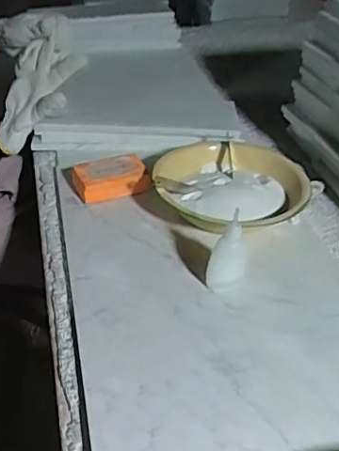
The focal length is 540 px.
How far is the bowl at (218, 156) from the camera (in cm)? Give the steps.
Edge pixels: (158, 193), (304, 171)
True span ≈ 18.9 cm
Apparent span = √((304 − 158)² + (193 − 171)²) = 148 px
Distance = focal length × true span ÷ apparent span = 540 × 18.9 ÷ 148 = 69.0 cm
